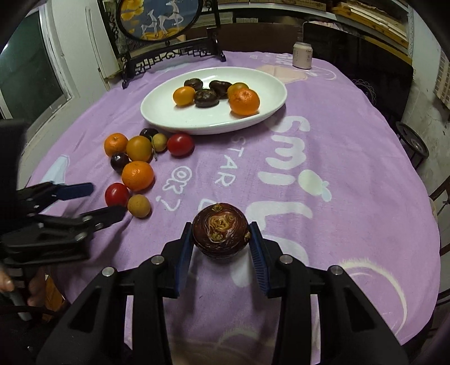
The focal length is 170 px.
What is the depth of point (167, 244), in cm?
9.1
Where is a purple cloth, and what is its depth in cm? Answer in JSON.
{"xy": [328, 184], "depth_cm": 16.4}
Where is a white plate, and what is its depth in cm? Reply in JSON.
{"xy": [158, 108], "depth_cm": 28.4}
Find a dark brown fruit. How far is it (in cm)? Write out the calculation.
Location: (221, 232)
Edges: (193, 236), (247, 224)
Size in the image = √((247 - 193)² + (236 - 224)²) = 55 px
Physical size ≈ 3.6 cm
Distance from the camera = focal length × physical size / size in the image = 170 × 3.6 / 55 = 11.1 cm
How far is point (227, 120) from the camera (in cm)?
24.3
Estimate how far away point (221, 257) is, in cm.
10.7
